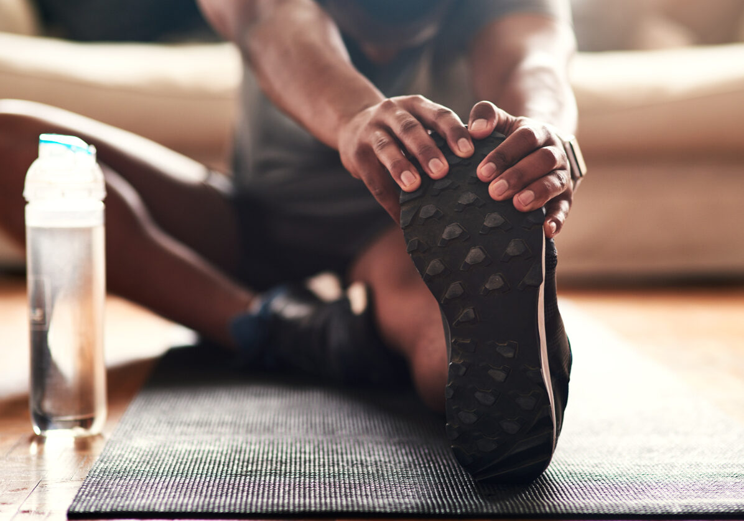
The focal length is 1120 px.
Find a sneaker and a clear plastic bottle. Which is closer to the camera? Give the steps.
Sneaker: at (489, 318), depth ≈ 87.4 cm
Clear plastic bottle: at (65, 288), depth ≈ 100.2 cm
Compare the depths: 87.4 < 100.2
Closer to the camera: sneaker
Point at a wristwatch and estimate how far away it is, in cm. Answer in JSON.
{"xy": [574, 158], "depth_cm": 94.0}
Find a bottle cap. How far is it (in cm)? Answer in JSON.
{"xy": [64, 170], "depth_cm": 99.3}
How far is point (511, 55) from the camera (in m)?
1.193
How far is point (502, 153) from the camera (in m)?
0.862
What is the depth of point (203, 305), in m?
1.276
